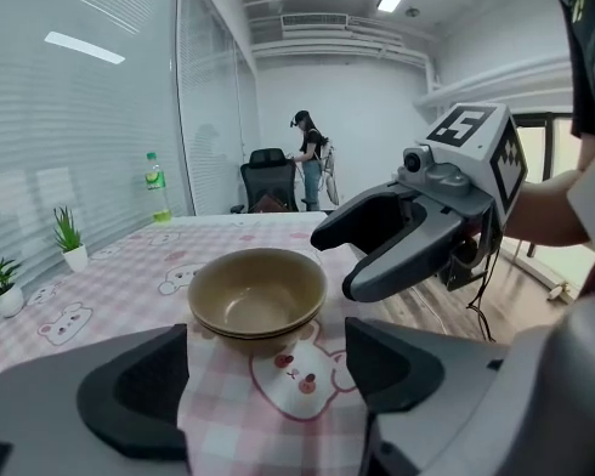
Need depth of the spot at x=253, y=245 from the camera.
13.8 in

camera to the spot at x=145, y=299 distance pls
7.4 in

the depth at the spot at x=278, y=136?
104.6 in

